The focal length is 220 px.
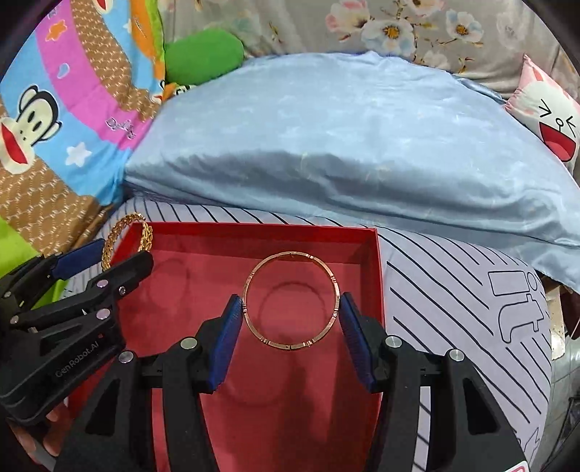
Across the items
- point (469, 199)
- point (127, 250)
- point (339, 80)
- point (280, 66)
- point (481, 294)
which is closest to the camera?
point (481, 294)

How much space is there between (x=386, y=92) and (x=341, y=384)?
0.542m

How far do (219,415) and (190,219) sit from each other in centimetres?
21.6

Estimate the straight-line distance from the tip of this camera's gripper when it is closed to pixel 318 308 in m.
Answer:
0.053

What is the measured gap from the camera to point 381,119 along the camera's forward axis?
0.969ft

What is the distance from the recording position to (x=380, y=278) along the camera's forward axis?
0.439ft

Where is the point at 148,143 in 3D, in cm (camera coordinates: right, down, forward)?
(-28.8, -20.2, 35.3)

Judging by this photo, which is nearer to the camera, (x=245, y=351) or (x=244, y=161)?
(x=245, y=351)

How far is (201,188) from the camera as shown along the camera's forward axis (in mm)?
322

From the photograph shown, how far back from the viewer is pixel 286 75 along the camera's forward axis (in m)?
0.518

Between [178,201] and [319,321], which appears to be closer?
[319,321]

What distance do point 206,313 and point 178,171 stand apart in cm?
24.0

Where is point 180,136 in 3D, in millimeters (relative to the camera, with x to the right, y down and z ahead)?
(-199, -194, 337)

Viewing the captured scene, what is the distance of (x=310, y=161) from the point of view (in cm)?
25.7

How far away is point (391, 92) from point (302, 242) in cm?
44.9

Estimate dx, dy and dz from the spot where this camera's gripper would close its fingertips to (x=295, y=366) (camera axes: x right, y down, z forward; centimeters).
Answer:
(0.2, 5.4, 2.0)

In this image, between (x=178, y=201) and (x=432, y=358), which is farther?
(x=178, y=201)

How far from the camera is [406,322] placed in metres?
0.158

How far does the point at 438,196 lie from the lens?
228 mm

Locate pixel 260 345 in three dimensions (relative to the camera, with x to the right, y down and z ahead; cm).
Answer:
(-2.4, 7.9, 16.2)

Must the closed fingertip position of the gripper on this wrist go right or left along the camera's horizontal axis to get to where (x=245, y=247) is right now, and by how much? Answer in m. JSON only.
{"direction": "left", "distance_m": 0.042}

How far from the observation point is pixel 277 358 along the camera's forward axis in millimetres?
155

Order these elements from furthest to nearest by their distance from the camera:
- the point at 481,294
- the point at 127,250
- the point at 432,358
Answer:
1. the point at 127,250
2. the point at 481,294
3. the point at 432,358

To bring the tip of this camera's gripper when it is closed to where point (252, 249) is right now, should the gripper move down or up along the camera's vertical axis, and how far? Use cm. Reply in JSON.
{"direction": "up", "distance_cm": 3.1}

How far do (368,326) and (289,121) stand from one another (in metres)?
0.318

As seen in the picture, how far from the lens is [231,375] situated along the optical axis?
0.487 feet

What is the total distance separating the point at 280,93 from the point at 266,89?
63mm
